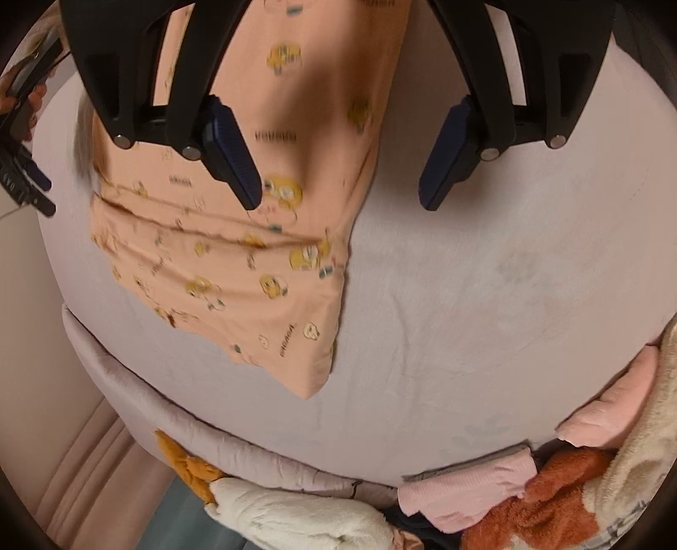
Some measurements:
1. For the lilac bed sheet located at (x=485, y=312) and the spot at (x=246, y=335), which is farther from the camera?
the spot at (x=246, y=335)
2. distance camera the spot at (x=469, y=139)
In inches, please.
around 2.6 inches
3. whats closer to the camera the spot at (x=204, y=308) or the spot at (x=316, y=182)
the spot at (x=316, y=182)
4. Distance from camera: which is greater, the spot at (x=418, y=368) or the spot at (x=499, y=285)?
the spot at (x=418, y=368)
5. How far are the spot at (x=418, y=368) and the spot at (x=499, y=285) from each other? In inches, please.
around 4.2 inches
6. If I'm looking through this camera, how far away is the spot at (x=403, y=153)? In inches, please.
around 5.5 inches
